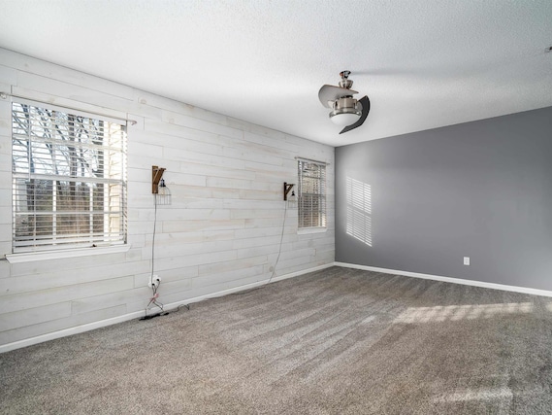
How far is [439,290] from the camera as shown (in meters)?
4.19

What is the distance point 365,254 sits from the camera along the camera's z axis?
562 cm

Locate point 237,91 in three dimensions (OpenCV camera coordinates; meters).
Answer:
(-0.45, -1.35, 3.31)

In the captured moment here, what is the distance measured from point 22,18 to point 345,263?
5.65m

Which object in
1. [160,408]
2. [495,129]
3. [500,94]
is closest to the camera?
[160,408]

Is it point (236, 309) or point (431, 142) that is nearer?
point (236, 309)

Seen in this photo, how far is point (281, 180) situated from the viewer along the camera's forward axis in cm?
493

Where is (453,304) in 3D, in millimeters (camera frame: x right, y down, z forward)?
(2237, 1223, 3548)

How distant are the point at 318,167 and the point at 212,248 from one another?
9.64ft

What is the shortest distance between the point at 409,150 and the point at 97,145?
15.7 feet

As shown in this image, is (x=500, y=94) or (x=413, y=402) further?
(x=500, y=94)

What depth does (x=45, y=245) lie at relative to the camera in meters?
2.66

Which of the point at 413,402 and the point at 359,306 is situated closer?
the point at 413,402

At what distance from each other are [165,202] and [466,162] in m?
4.56

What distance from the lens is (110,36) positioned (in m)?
2.29

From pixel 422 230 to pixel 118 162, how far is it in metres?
4.76

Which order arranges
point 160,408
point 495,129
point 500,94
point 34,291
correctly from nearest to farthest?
1. point 160,408
2. point 34,291
3. point 500,94
4. point 495,129

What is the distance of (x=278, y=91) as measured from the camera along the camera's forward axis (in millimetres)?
3311

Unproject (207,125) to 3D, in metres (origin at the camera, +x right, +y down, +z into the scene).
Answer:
(-0.94, -1.11, 3.86)

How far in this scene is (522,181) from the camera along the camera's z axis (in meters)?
4.04

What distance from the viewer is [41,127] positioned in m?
2.62

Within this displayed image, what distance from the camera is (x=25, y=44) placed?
7.82 feet

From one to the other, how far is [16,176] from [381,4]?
3244 mm
